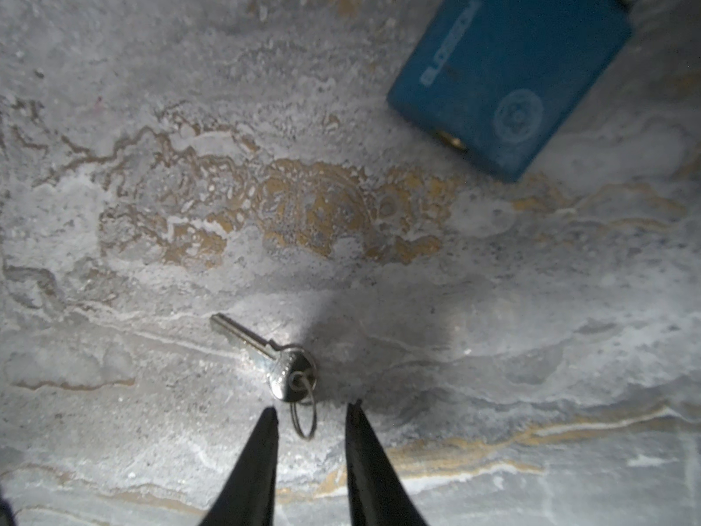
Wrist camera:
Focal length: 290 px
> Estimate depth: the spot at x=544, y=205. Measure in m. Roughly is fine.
0.09 metres.
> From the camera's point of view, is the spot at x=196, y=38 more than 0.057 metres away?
Yes.
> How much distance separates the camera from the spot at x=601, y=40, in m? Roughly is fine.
0.07 metres.
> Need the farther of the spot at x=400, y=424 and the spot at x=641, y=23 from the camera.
The spot at x=400, y=424.
